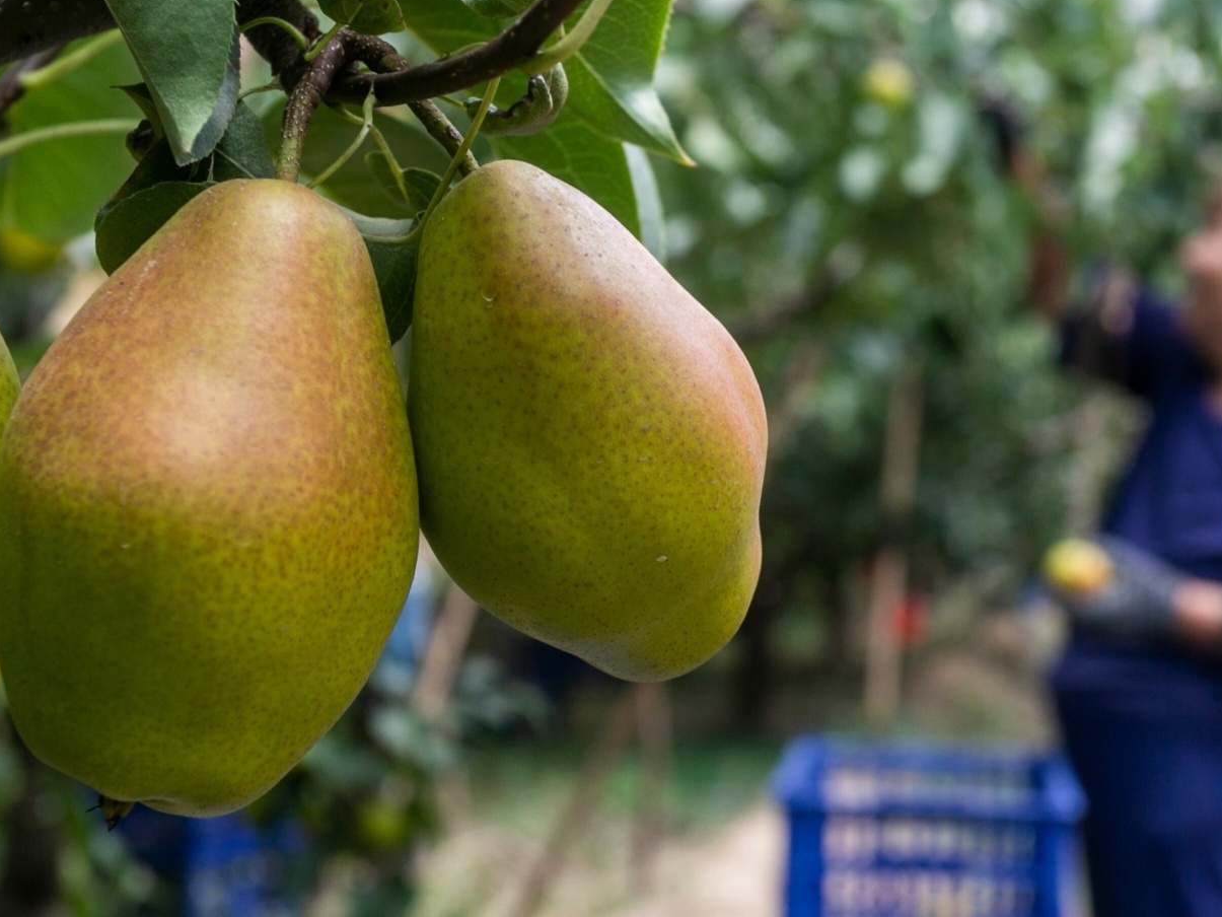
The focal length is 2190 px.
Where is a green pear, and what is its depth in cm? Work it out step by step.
Pixel: (209, 507)
Edge pixels: (136, 797), (281, 183)
Size in pixels = sqrt((281 - 136)**2 + (797 - 183)**2) = 631 px
Physical size ~ 9.8 cm
Depth = focal length * physical size / size in pixels = 2190 * 9.8 / 631 = 34.0 cm
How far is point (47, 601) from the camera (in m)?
0.338
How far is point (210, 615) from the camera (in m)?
0.338
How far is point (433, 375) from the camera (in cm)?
36.7
